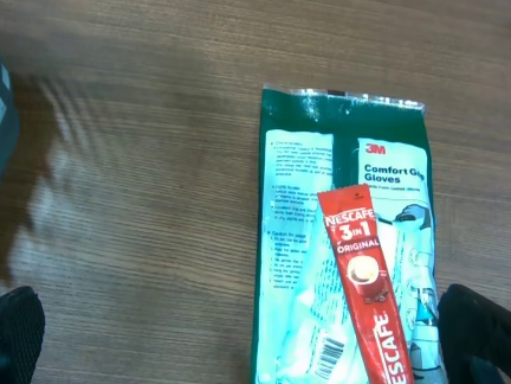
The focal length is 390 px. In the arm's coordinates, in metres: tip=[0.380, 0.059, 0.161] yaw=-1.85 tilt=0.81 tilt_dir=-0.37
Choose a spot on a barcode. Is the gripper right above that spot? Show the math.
Barcode: at (332, 347)
Going straight down, the gripper lands at: (217, 310)
Gap right in the image: about 0.066 m
Gap up in the image: about -0.021 m
Image right, in the arm's axes = (cos(yaw), sin(yaw)) = (cos(-1.85), sin(-1.85)) = (-0.276, -0.961)
Image up, in the arm's axes = (-sin(yaw), cos(yaw)) = (0.961, -0.276)
Move = gap right * image right + gap up * image up = 0.066 * (-0.276, -0.961) + (-0.021) * (0.961, -0.276) = (-0.038, -0.058) m
Goal = tip + move = (0.380, 0.059) + (-0.038, -0.058) = (0.342, 0.001) m
Length of the move = sqrt((-0.038)^2 + (-0.058)^2) = 0.069 m
Lined up (within 0.02 m)? 0.069 >= 0.02, so no
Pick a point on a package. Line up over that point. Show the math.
Package: at (343, 140)
Going straight down, the gripper lands at: (217, 310)
Gap right in the image: about 0.092 m
Gap up in the image: about 0.122 m
Image right, in the arm's axes = (cos(yaw), sin(yaw)) = (cos(-1.85), sin(-1.85)) = (-0.276, -0.961)
Image up, in the arm's axes = (-sin(yaw), cos(yaw)) = (0.961, -0.276)
Move = gap right * image right + gap up * image up = 0.092 * (-0.276, -0.961) + 0.122 * (0.961, -0.276) = (0.092, -0.122) m
Goal = tip + move = (0.380, 0.059) + (0.092, -0.122) = (0.472, -0.063) m
Length of the move = sqrt(0.092^2 + (-0.122)^2) = 0.153 m
Lined up to begin with (within 0.02 m)? 0.153 >= 0.02, so no
